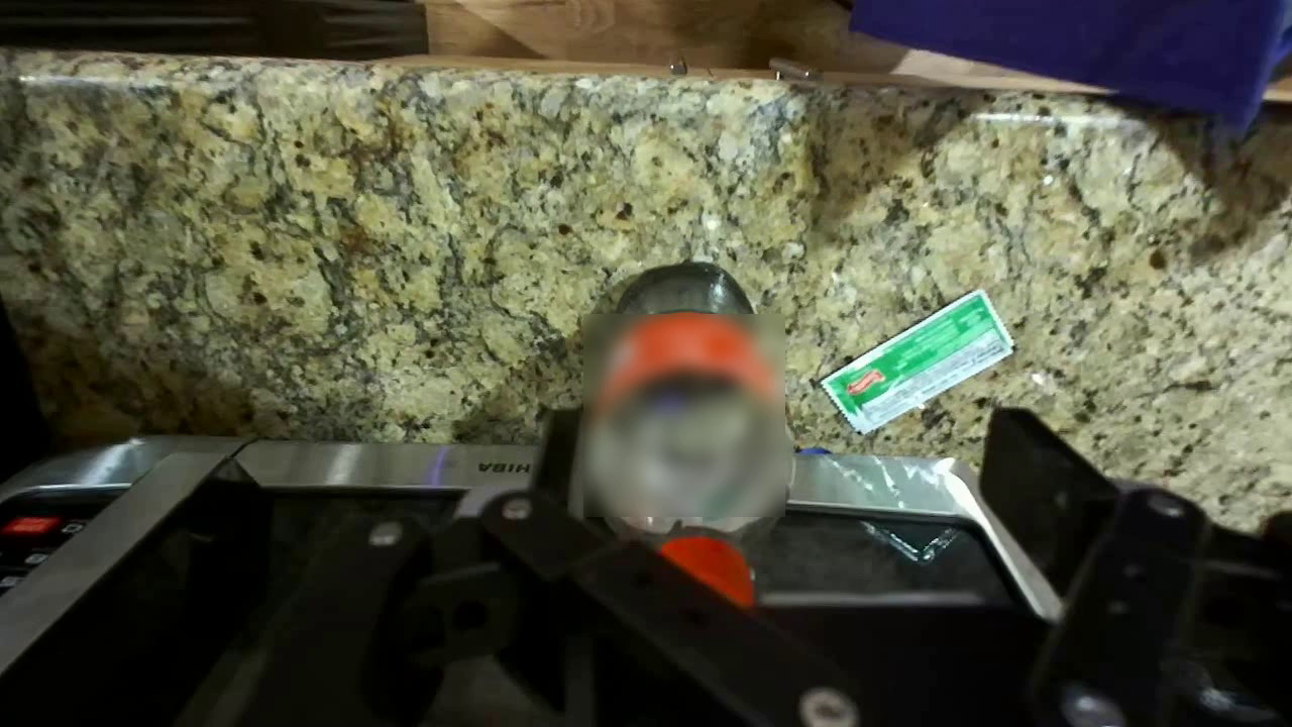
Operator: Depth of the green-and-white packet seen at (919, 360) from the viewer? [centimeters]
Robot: 39.9 centimeters
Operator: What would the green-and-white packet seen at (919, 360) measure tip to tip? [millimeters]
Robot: 96 millimeters
